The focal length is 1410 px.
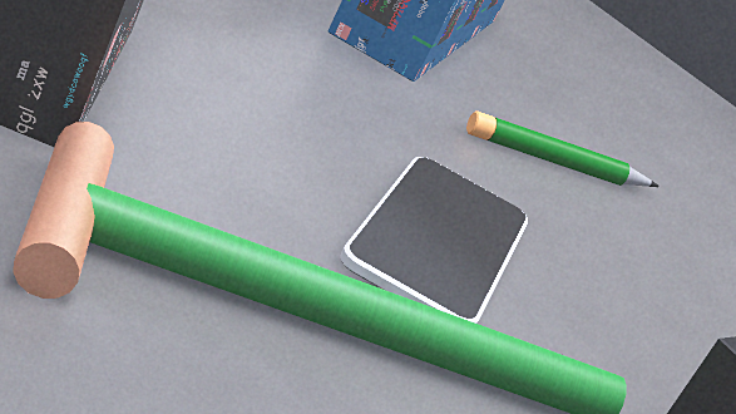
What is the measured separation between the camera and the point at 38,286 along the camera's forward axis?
569mm

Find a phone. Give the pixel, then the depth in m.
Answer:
[436, 240], 0.748 m

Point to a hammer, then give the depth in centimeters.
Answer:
[278, 282], 62.4 centimeters

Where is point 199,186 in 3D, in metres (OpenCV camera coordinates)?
(-0.084, -0.010, 0.705)

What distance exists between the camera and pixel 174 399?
555mm

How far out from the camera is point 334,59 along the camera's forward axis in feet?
3.018

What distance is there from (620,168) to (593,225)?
76 millimetres

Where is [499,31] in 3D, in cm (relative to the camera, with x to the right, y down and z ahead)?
(10.3, -13.7, 111.3)

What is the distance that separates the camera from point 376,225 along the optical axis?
2.405 feet

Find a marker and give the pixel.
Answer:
(554, 151)

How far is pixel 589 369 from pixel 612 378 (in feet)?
0.039

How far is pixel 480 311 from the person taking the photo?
705 mm

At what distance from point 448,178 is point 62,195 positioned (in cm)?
28.6

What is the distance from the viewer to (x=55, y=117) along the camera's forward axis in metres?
0.668

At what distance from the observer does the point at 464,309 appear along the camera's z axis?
2.291ft

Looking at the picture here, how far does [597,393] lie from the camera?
2.164ft
